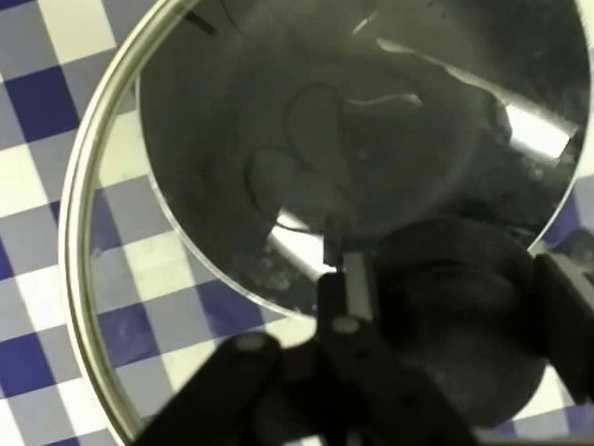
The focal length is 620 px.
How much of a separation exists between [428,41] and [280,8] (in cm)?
5.1

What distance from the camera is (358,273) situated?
152 millimetres

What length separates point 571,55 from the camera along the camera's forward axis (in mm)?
201

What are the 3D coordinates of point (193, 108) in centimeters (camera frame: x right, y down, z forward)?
(-3.5, -3.9, 21.6)

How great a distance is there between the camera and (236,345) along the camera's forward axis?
118mm

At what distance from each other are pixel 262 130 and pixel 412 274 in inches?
3.22

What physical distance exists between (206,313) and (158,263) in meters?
0.051

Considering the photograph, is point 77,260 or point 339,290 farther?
point 77,260

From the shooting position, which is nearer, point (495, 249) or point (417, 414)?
point (417, 414)

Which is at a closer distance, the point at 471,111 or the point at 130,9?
the point at 471,111

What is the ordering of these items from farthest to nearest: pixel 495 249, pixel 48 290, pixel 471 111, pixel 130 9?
pixel 48 290
pixel 130 9
pixel 471 111
pixel 495 249

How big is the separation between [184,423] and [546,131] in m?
0.156

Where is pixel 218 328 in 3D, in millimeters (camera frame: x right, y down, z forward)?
(-57, 78, 463)

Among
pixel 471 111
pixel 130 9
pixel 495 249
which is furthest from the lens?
pixel 130 9

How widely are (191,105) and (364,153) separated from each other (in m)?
0.061

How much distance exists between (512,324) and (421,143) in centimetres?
7.5

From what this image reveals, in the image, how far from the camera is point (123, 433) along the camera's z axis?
0.696 ft

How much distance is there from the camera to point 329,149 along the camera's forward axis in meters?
0.210

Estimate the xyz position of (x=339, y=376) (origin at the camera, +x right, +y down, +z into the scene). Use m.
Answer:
(0.008, 0.027, 0.111)

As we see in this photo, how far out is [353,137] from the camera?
20.9 centimetres

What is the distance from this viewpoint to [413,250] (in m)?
0.164

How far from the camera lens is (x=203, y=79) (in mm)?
215

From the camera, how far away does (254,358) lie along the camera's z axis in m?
0.114
